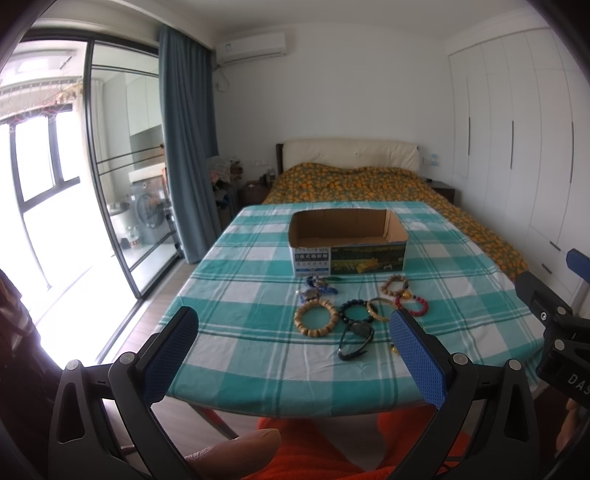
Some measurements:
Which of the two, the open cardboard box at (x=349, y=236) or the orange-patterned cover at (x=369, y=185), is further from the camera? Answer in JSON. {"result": "orange-patterned cover"}
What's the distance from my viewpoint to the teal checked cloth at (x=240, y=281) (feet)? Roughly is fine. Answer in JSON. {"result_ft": 2}
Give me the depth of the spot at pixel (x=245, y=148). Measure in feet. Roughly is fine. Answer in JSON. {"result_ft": 9}
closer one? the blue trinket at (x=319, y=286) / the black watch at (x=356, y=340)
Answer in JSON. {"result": "black watch"}
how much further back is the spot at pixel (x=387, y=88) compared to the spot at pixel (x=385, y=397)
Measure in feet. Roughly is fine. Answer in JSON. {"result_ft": 6}
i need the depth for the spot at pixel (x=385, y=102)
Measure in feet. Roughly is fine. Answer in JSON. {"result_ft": 7}
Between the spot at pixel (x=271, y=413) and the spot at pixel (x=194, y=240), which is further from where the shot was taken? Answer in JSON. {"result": "spot at pixel (x=194, y=240)"}
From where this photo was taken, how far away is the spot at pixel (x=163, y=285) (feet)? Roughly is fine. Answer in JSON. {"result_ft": 6}
